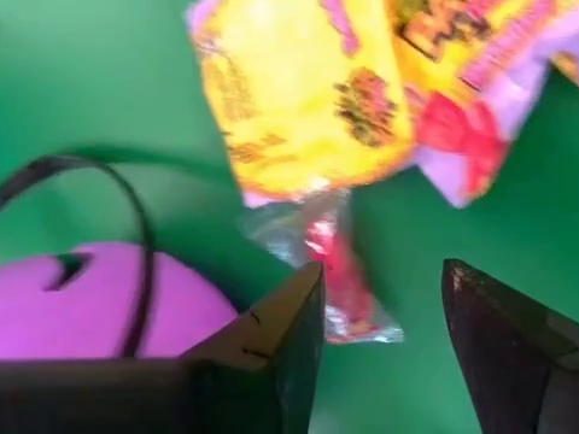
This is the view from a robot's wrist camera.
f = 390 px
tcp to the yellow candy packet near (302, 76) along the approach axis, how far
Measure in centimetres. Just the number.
3.8
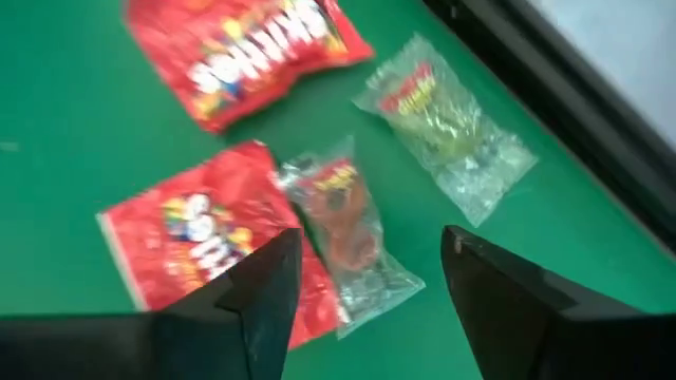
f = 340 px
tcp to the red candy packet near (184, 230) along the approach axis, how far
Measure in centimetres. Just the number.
2.5
